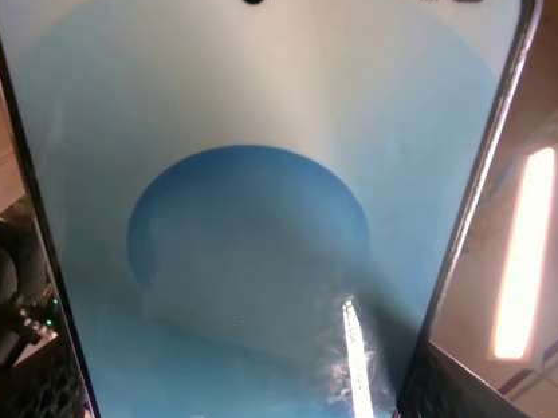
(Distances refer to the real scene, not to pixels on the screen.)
Q1. Next, the distance between the spot at (298, 52) and the spot at (486, 87).
A1. 2.8 cm.

Q2. The spot at (258, 282) and the spot at (212, 36): distance?
A2. 4.3 cm.

Q3. Compared with the spot at (258, 282), is the spot at (212, 36) closer to the camera?
A3. Yes.

Q4. Could you estimate how far the spot at (298, 52) is from the camera?
A4. 6.2 cm.

Q5. Estimate the camera's range to the spot at (547, 353).
A5. 262.1 cm.

Q6. Report the depth value at the spot at (293, 99).
A6. 6.5 cm.

Q7. Report the depth value at the spot at (311, 245).
A7. 7.8 cm.

Q8. How far is the spot at (486, 87) from me, looking through this camera?
A8. 6.5 cm.

